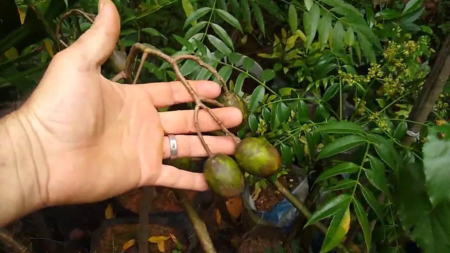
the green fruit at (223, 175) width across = 33 mm
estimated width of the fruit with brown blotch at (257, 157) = 36 mm
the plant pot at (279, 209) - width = 106 mm
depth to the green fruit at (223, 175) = 526 mm
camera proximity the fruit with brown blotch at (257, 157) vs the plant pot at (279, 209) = the fruit with brown blotch
